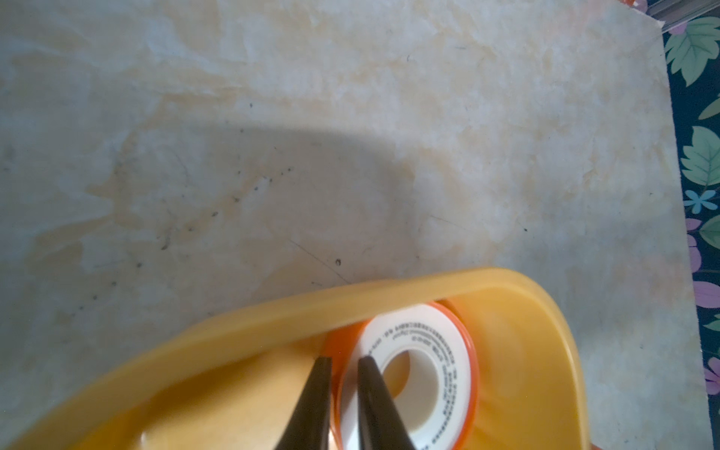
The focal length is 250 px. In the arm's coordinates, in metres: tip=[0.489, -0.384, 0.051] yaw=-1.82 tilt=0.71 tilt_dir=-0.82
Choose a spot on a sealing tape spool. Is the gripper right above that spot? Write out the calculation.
Sealing tape spool: at (436, 402)
Where the gripper would land: (324, 345)
Offset right in the picture ≈ 0.033 m
Offset up in the picture ≈ -0.013 m
Picture right, in the arm's axes = (cos(yaw), sin(yaw)) = (cos(-1.82), sin(-1.82)) = (-0.247, -0.969)
Picture up, in the arm's axes = (-sin(yaw), cos(yaw)) = (0.969, -0.247)
Move = offset right * picture right + offset up * picture up = 0.033 * (-0.247, -0.969) + (-0.013) * (0.969, -0.247) = (-0.021, -0.029) m
New position = tip + move = (0.489, -0.384) + (-0.021, -0.029) = (0.468, -0.413) m
Distance to move = sqrt((-0.021)^2 + (-0.029)^2) = 0.036 m
Lined up (within 0.02 m)? 0.036 >= 0.02, so no
